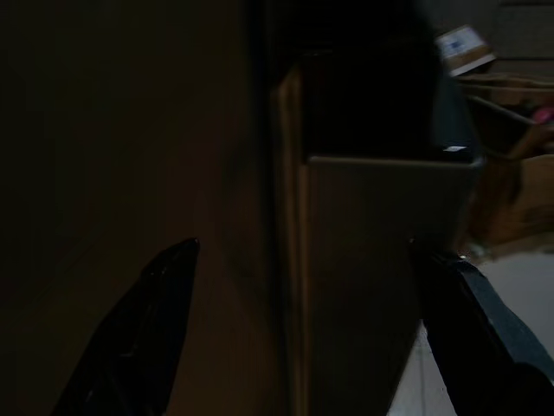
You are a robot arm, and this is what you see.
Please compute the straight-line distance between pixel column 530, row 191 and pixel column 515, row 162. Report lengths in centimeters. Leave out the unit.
11.0

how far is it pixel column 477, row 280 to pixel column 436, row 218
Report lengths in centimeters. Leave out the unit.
2.5

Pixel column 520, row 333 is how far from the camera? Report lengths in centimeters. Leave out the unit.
6.8

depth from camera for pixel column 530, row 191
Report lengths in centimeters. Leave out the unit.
93.7

